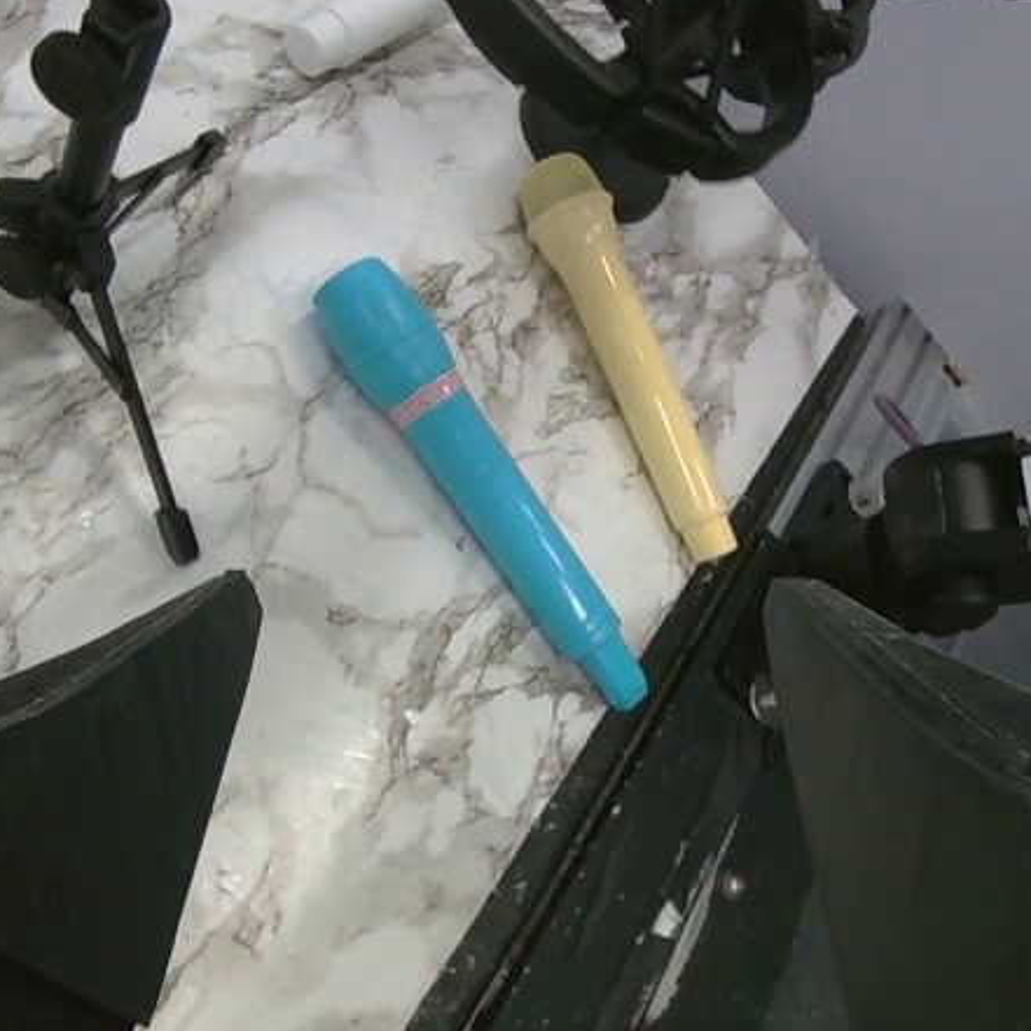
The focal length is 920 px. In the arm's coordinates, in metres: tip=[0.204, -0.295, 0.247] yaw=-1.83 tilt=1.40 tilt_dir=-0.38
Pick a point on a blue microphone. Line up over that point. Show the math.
Blue microphone: at (379, 330)
Spot straight below the gripper: (165, 795)
Offset right in the picture ~ 0.041 m
Offset up in the picture ~ 0.188 m
Picture right, in the arm's axes = (cos(yaw), sin(yaw)) = (cos(-1.83), sin(-1.83)) = (-0.256, -0.967)
Picture up, in the arm's axes = (-sin(yaw), cos(yaw)) = (0.967, -0.256)
Move = offset right * picture right + offset up * picture up = 0.041 * (-0.256, -0.967) + 0.188 * (0.967, -0.256) = (0.171, -0.088) m
Goal = tip + move = (0.204, -0.295) + (0.171, -0.088) = (0.375, -0.383) m
Length of the move = sqrt(0.171**2 + (-0.088)**2) = 0.192 m
Lined up before moving (within 0.02 m)? 0.192 >= 0.02, so no
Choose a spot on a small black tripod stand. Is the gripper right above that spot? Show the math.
Small black tripod stand: at (59, 220)
Spot straight below the gripper: (165, 795)
Offset right in the picture ~ -0.083 m
Offset up in the picture ~ 0.159 m
Picture right, in the arm's axes = (cos(yaw), sin(yaw)) = (cos(-1.83), sin(-1.83)) = (-0.256, -0.967)
Picture up, in the arm's axes = (-sin(yaw), cos(yaw)) = (0.967, -0.256)
Move = offset right * picture right + offset up * picture up = -0.083 * (-0.256, -0.967) + 0.159 * (0.967, -0.256) = (0.175, 0.040) m
Goal = tip + move = (0.204, -0.295) + (0.175, 0.040) = (0.379, -0.255) m
Length of the move = sqrt(0.175**2 + 0.040**2) = 0.180 m
Lined up (within 0.02 m)? 0.180 >= 0.02, so no
